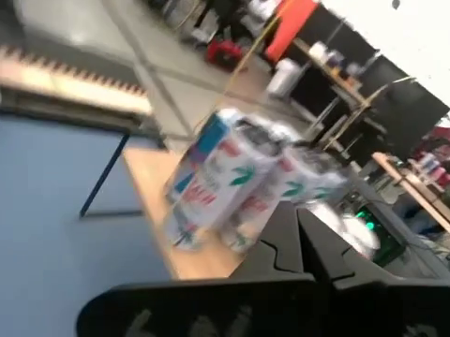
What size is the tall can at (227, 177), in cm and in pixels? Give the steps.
Actual span ≈ 16.0 cm
Endpoints: (173, 244), (265, 131)
Span in pixels = √((265 − 173)² + (244 − 131)²) = 146 px
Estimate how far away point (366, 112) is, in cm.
328.8
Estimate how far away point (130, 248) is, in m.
0.479
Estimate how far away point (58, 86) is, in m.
0.629
